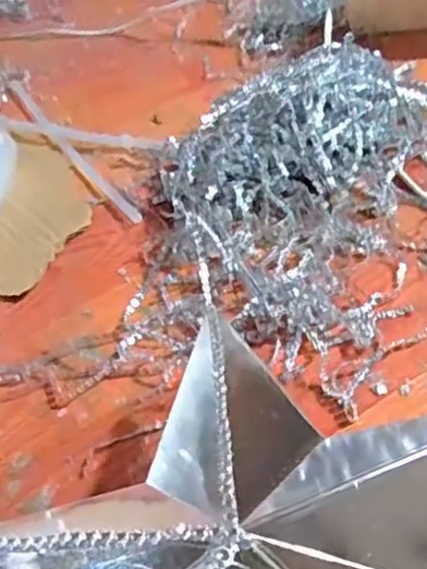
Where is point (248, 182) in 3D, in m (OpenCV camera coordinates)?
(0.024, -0.068, 0.452)

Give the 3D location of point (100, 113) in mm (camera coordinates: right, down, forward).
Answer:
(-98, -149, 609)

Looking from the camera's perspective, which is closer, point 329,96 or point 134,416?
point 134,416

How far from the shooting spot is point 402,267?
39.4cm

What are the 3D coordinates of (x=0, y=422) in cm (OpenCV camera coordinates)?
(-11.7, 7.6, 37.5)

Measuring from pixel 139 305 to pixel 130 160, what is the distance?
0.529 ft

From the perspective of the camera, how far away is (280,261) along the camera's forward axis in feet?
1.33

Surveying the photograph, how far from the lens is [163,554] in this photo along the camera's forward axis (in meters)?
0.20

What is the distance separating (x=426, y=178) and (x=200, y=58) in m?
0.28

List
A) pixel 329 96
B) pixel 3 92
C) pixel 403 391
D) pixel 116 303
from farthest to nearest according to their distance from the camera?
pixel 3 92
pixel 329 96
pixel 116 303
pixel 403 391

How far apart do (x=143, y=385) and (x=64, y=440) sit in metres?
0.05

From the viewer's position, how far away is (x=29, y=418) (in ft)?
1.23

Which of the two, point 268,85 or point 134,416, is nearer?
point 134,416

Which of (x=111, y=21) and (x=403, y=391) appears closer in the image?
(x=403, y=391)

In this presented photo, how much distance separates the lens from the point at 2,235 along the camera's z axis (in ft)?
1.62

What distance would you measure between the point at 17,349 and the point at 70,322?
0.04 m

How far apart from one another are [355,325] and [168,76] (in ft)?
1.17

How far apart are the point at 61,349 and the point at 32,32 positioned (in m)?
0.47

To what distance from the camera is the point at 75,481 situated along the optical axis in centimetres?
33.6

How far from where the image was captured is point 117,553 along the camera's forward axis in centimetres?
20.8

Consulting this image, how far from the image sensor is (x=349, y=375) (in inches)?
13.67

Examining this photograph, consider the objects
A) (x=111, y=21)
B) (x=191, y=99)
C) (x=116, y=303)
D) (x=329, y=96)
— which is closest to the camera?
(x=116, y=303)

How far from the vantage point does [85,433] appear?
1.179 feet
